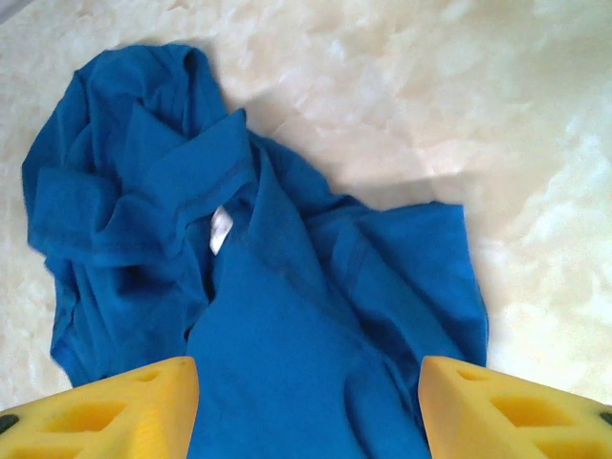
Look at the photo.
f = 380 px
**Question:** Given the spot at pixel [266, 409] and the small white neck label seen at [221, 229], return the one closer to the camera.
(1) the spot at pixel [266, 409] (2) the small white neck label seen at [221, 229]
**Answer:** (1)

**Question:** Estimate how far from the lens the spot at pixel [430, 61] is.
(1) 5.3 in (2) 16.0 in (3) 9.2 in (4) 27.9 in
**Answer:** (3)

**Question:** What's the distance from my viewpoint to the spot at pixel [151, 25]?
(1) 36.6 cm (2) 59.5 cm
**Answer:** (1)

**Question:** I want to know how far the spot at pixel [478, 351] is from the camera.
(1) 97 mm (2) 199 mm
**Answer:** (2)

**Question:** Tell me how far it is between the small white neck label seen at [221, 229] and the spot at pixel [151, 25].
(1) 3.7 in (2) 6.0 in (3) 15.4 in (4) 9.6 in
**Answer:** (4)

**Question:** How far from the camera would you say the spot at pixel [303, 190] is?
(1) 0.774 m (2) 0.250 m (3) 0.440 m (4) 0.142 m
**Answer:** (2)

